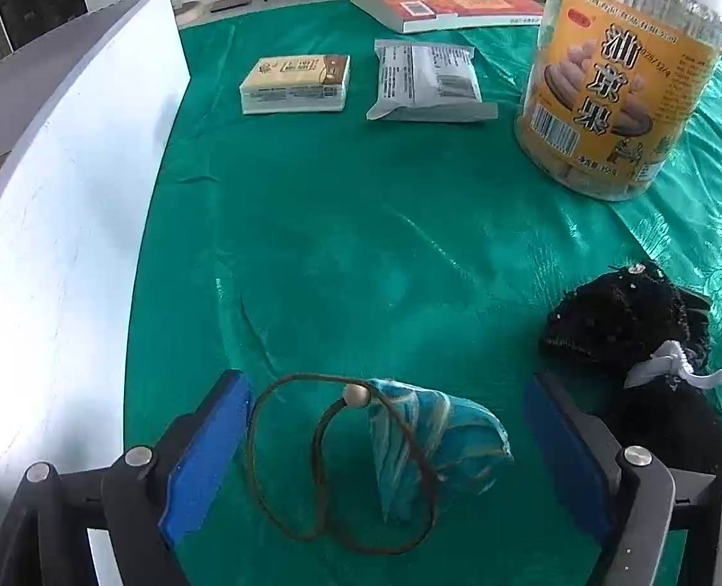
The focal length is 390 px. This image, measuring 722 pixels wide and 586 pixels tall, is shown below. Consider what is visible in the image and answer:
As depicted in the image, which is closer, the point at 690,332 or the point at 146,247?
the point at 690,332

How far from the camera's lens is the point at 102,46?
146 mm

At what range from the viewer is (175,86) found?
0.265 meters

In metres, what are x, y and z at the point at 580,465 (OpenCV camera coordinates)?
(0.048, 0.039, 0.072)

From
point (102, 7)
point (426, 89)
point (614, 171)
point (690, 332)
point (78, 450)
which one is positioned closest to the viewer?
point (78, 450)

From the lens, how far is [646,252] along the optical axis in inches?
7.38

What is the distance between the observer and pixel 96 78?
0.457ft

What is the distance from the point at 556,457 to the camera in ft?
0.277

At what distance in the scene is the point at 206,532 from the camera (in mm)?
128

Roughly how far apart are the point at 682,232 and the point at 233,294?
0.276m

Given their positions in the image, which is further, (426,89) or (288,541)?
(426,89)

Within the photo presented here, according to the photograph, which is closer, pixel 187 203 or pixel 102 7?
pixel 187 203

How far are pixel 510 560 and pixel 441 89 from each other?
28.1cm

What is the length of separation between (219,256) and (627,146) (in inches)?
9.39

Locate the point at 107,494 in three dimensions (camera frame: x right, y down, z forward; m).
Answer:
(-0.051, 0.040, 0.059)

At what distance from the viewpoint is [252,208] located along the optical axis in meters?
0.215

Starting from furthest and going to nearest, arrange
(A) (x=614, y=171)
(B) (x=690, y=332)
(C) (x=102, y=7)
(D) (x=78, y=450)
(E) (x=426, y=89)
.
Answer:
(C) (x=102, y=7), (E) (x=426, y=89), (A) (x=614, y=171), (B) (x=690, y=332), (D) (x=78, y=450)

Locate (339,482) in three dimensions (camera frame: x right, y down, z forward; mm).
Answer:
(-9, 73, 140)

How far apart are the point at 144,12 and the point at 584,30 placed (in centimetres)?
27.8

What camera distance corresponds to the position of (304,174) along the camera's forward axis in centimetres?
22.8

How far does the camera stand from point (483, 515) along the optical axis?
0.422ft

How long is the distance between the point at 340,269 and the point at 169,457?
130mm

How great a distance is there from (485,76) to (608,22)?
0.161m
